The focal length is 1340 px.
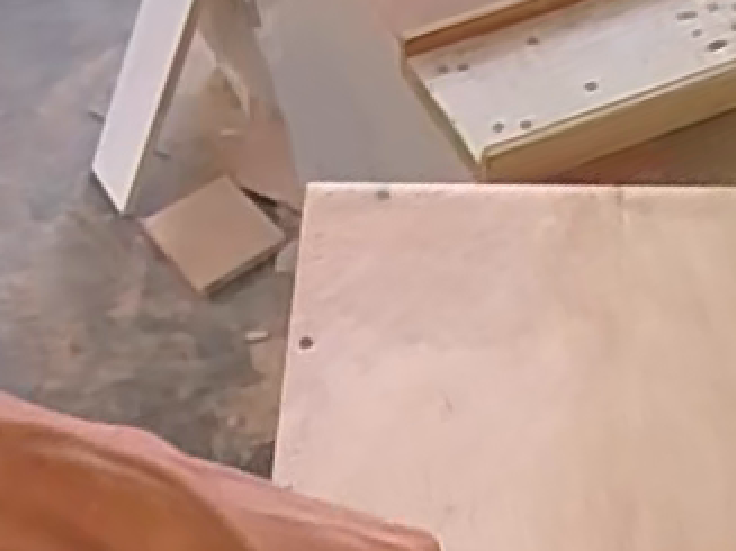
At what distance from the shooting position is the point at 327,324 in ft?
2.07

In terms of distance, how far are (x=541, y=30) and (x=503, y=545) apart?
0.33 meters

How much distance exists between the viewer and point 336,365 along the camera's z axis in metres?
0.62

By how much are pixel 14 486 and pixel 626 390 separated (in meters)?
0.32

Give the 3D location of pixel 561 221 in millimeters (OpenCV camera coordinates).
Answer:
(95, -27, 661)

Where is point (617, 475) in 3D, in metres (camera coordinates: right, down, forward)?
(0.106, 0.085, 0.569)

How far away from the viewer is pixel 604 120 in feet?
2.38

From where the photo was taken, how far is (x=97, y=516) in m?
0.37

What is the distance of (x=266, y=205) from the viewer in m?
1.69

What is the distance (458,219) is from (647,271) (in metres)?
0.10

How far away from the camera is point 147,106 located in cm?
174.3

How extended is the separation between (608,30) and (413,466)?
312mm

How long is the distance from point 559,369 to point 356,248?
118 millimetres

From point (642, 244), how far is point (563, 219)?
0.134 ft

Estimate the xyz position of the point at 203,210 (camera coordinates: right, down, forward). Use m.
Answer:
(-0.212, -0.084, 1.734)

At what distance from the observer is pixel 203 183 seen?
5.767ft

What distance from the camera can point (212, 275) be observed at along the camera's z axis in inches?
66.25

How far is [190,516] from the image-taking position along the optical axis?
37.6 cm
